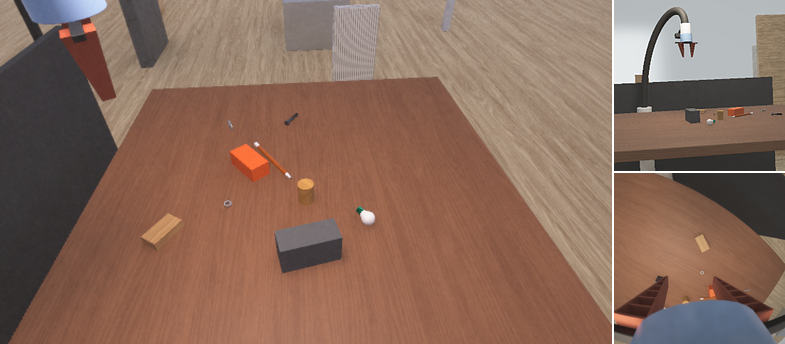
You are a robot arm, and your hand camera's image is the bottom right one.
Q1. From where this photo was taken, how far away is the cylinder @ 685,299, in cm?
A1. 43.3cm

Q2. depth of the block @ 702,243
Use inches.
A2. 15.4in

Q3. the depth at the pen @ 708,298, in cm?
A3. 47.5cm

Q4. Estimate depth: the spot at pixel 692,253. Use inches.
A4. 16.4in

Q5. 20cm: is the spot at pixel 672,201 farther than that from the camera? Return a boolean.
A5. True

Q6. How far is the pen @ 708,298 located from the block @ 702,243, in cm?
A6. 24.9cm

